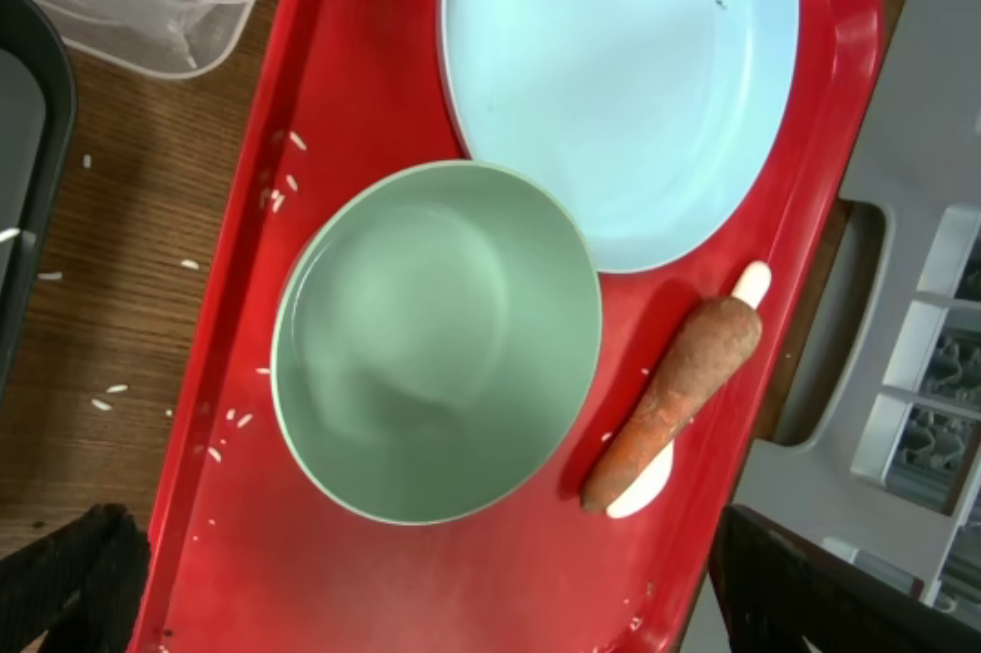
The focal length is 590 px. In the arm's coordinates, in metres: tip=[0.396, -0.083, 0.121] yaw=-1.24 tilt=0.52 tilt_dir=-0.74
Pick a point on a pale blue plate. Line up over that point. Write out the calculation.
Pale blue plate: pixel (620, 90)
Where the gripper would land: (283, 377)
Offset right in the picture ≈ 0.156 m
Offset up in the picture ≈ 0.099 m
Picture right, in the arm's axes = (cos(yaw), sin(yaw)) = (cos(-1.24), sin(-1.24)) = (0.325, -0.946)
Picture up, in the arm's axes = (-sin(yaw), cos(yaw)) = (0.946, 0.325)
Move = offset right × picture right + offset up × picture up = 0.156 × (0.325, -0.946) + 0.099 × (0.946, 0.325) = (0.144, -0.115) m
Goal = tip + move = (0.396, -0.083) + (0.144, -0.115) = (0.540, -0.198) m
Distance to move = √(0.144² + (-0.115)²) = 0.184 m
Lined up before moving (within 0.02 m)? 0.184 ≥ 0.02, so no
